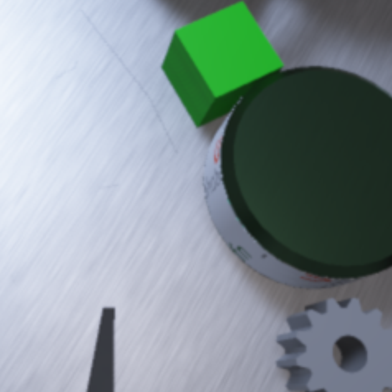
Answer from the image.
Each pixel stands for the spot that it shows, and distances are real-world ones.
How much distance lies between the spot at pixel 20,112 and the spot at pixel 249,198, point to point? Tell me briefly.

approx 103 mm

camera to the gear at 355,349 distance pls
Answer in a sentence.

That's 261 mm.

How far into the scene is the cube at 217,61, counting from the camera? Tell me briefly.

Estimated at 260 mm.

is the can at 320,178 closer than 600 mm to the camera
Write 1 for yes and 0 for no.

1

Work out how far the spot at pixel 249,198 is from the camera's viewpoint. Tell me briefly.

Approximately 244 mm.

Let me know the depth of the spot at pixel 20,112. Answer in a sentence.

Its depth is about 270 mm.

